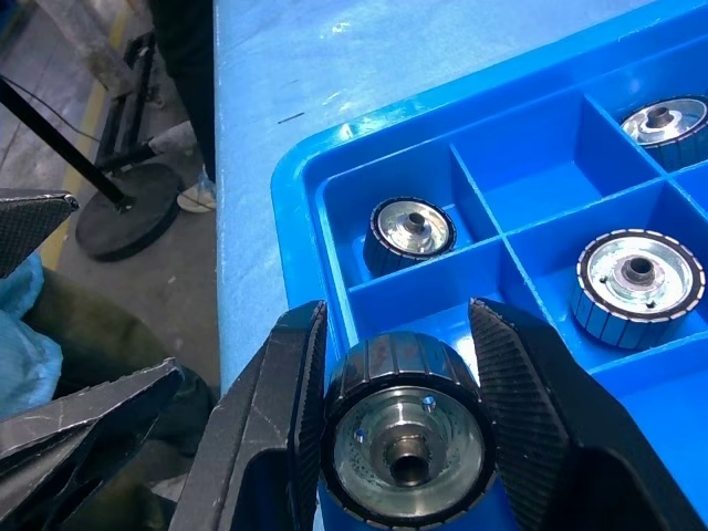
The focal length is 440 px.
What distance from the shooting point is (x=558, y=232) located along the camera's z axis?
150 mm

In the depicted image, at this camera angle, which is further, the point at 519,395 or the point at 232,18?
the point at 232,18

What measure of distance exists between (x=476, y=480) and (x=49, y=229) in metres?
0.141

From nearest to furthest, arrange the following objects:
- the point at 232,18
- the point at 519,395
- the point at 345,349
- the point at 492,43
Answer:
the point at 519,395 → the point at 345,349 → the point at 492,43 → the point at 232,18

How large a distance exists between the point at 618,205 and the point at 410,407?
4.49 inches

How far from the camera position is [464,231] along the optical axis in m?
0.187

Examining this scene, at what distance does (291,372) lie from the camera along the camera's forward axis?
0.071 m

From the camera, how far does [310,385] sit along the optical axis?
73mm

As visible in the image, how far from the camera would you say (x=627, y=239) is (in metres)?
0.144

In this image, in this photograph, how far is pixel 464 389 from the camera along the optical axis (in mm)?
79

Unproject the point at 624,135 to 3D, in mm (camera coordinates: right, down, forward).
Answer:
(101, -47, 157)

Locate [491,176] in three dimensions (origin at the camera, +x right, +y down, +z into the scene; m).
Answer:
(0.063, -0.039, 0.190)

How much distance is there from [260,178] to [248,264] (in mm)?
64

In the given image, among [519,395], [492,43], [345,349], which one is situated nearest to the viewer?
[519,395]

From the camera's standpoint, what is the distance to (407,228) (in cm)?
16.8

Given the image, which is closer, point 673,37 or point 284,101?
point 673,37

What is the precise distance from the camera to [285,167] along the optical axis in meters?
0.172

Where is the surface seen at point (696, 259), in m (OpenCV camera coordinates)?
(0.113, -0.002, 0.140)

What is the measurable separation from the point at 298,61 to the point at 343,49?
35 millimetres

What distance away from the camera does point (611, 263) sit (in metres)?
0.142

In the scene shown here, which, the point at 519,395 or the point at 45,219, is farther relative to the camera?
the point at 45,219

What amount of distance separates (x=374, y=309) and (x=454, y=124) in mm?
78

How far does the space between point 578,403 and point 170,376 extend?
9.7cm
